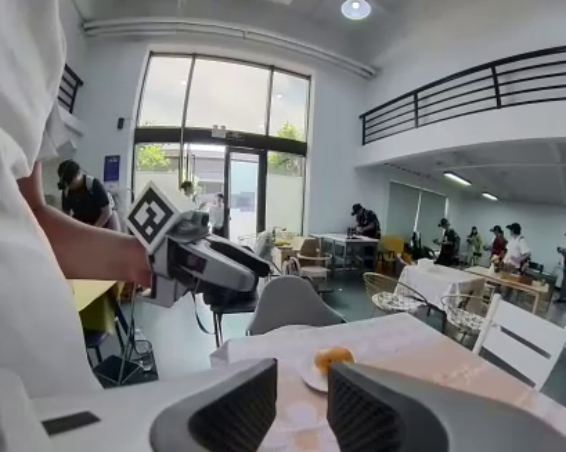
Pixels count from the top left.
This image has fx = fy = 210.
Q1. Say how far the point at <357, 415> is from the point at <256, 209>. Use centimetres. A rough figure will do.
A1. 442 centimetres.

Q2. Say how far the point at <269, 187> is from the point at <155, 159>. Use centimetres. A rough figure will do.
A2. 233 centimetres.

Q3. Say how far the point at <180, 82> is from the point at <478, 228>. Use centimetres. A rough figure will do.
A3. 819 centimetres.

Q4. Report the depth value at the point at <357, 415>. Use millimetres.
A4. 63 millimetres.

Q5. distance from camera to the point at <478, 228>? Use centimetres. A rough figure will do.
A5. 459 centimetres.

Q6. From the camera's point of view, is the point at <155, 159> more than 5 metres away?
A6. Nope.

